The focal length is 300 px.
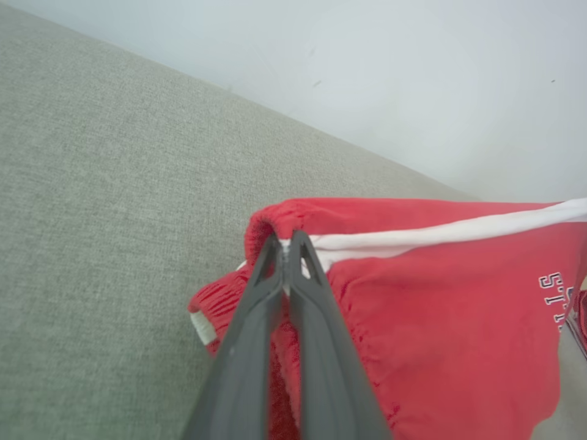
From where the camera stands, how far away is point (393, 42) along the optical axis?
448 millimetres

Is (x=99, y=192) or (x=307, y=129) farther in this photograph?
(x=307, y=129)

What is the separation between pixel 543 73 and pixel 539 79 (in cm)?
1.2

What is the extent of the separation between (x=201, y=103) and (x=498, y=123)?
58.0 cm

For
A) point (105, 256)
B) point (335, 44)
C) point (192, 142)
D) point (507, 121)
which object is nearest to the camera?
point (105, 256)

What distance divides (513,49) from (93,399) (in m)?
0.665

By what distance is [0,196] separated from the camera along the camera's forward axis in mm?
126

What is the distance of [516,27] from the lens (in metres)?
0.454

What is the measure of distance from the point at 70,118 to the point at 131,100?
0.051 m

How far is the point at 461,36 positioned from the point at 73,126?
527 mm

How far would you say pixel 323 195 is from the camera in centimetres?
26.0

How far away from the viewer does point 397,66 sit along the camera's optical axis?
476mm

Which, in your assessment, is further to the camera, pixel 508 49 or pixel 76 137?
pixel 508 49

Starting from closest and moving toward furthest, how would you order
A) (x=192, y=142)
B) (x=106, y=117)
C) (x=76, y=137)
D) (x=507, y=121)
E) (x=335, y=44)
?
(x=76, y=137) < (x=106, y=117) < (x=192, y=142) < (x=335, y=44) < (x=507, y=121)

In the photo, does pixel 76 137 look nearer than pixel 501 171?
Yes

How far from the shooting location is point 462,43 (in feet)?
1.521

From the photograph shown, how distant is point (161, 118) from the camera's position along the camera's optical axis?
21.6cm

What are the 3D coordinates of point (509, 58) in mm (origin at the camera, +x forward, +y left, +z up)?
(490, -353, 264)

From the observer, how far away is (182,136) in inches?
8.45

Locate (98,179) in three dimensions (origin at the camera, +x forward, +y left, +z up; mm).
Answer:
(156, 106, 22)

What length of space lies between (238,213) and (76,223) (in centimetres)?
9.0

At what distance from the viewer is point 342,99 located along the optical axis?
1.654ft

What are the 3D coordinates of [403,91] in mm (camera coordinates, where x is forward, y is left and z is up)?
(509, -185, 217)
